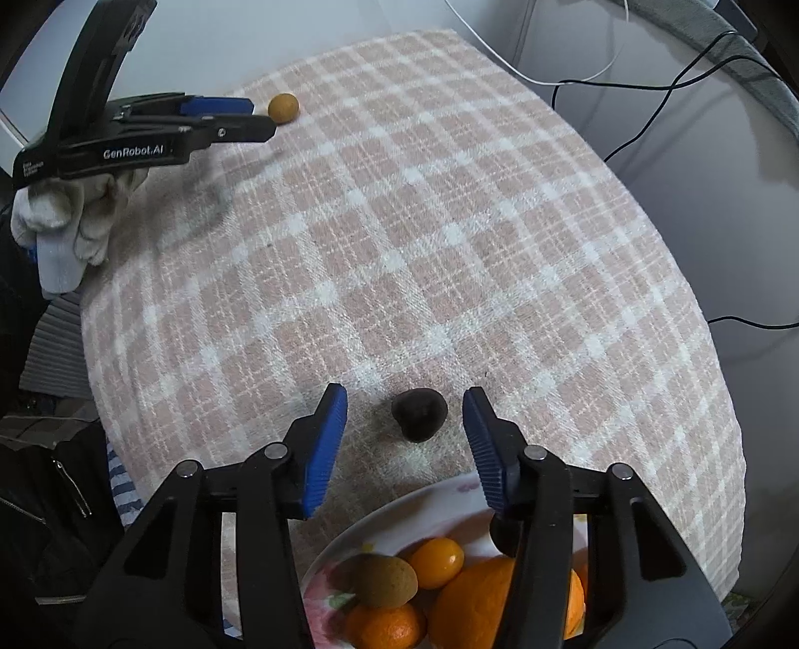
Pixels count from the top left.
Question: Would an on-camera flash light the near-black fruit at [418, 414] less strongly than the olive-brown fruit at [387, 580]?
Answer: yes

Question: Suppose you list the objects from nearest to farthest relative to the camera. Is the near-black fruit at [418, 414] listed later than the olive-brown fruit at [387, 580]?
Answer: yes

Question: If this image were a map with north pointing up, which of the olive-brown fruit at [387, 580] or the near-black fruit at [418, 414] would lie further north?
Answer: the near-black fruit

